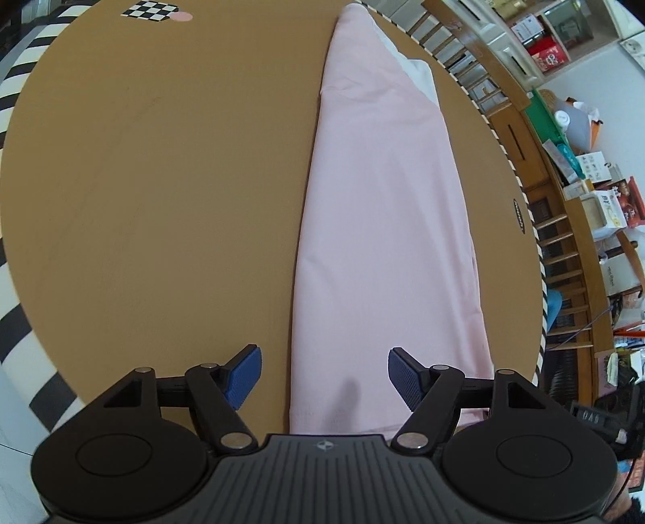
Range to the round brown table @ 161,181? (Unit: cm) Roughly is fine. Leave out the unit. Not visible? Then just say unknown. -> 16
How far does the camera sit from the pink garment @ 383,225? (Unit: cm) Roughly is fine. Leave out the unit. Not visible? Then just say unknown. -> 26
the depth at the spot at pixel 514,315? (Unit: cm) Roughly is fine. Leave out the unit. -> 38
